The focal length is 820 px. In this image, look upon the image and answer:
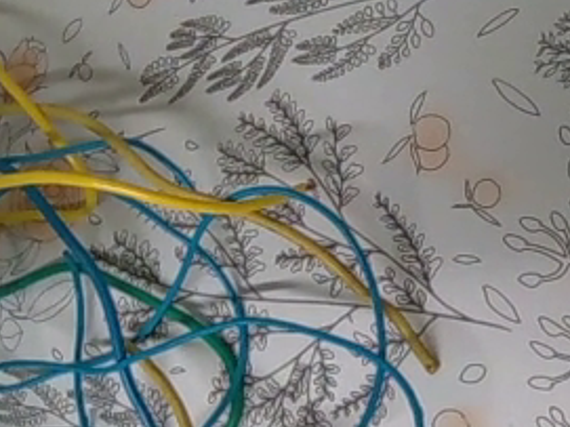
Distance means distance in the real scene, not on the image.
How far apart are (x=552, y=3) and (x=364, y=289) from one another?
7.8 centimetres

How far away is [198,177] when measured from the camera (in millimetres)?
227

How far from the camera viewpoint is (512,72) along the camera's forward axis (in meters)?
0.185

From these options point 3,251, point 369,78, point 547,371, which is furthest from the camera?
point 3,251

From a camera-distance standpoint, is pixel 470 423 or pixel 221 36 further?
pixel 221 36

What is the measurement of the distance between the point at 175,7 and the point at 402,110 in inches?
2.99

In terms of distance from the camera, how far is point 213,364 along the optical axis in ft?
0.718

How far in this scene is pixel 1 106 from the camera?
26.3cm

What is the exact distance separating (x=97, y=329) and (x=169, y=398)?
1.74 inches

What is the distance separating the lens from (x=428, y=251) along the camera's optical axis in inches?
7.54

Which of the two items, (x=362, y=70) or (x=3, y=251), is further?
(x=3, y=251)

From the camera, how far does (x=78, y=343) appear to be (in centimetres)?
23.7

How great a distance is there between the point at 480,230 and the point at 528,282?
0.017m

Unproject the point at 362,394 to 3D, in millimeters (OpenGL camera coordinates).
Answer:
(19, -44, -196)

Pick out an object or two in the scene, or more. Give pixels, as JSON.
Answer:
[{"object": "cables", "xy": [102, 360]}]

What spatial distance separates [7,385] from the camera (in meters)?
0.251

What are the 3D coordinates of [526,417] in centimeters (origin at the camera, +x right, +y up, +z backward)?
(5.4, -4.5, -17.6)

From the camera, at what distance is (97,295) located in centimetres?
22.0
